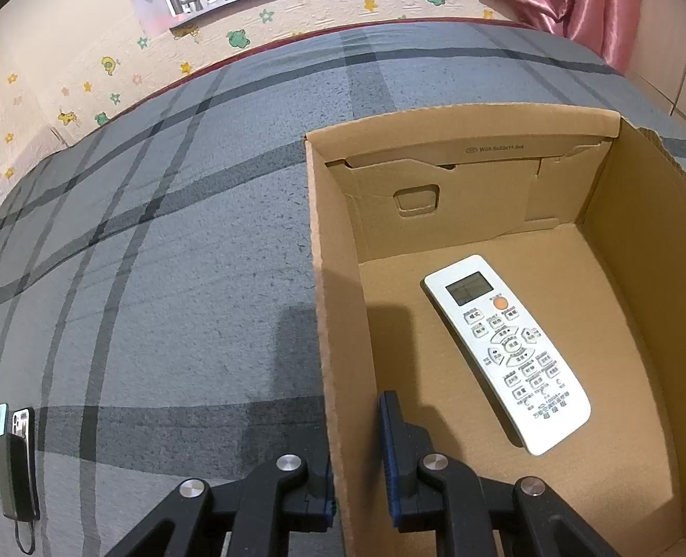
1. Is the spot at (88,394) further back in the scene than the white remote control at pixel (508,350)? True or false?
True
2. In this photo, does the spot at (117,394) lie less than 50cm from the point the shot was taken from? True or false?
True
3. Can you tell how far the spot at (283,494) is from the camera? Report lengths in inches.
2.5in from the camera.
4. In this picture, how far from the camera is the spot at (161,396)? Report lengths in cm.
20.8cm or so.
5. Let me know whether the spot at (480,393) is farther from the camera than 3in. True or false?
True
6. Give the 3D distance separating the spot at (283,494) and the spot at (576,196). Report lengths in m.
I'd say 0.264m.
